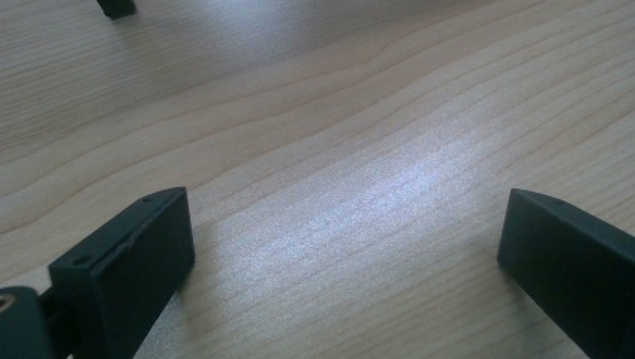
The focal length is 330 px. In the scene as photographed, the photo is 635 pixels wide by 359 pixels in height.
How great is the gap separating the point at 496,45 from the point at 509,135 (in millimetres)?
47

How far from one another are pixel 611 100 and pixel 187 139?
0.538ft

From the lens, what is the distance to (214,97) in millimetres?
127

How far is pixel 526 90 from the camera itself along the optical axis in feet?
0.42

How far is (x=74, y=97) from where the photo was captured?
0.13 m

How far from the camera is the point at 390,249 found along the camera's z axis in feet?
0.33

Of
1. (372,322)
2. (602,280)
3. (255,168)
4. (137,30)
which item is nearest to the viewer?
(602,280)

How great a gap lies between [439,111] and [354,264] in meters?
0.07

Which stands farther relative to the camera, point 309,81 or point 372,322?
point 309,81

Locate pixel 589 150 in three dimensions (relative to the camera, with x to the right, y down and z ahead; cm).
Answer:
(9.9, -1.1, 11.7)

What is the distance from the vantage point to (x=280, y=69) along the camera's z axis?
134mm

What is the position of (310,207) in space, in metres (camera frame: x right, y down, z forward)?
(-0.002, 0.009, 0.107)

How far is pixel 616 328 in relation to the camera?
0.06m

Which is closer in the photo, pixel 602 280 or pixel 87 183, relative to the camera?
pixel 602 280

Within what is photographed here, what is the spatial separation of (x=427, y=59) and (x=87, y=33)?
14.9cm

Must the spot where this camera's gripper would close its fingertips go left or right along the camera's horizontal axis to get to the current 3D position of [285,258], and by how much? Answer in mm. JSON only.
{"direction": "left", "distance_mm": 19}

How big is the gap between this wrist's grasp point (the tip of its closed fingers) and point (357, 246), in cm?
1.8

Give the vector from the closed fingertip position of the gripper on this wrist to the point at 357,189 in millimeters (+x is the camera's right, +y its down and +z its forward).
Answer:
(4, -4, -4)

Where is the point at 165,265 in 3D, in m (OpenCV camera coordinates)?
(-0.034, 0.019, 0.073)

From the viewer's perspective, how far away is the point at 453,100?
12.7 cm

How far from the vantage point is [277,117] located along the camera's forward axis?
0.12m

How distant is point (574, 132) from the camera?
4.75 inches

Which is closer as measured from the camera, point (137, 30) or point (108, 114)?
point (108, 114)

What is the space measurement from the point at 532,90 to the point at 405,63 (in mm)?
52

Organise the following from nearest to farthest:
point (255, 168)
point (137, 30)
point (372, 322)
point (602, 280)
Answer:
point (602, 280)
point (372, 322)
point (255, 168)
point (137, 30)

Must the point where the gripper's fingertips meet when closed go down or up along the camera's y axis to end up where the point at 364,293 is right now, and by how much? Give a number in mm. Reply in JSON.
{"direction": "down", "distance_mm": 26}

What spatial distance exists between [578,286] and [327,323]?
0.06m
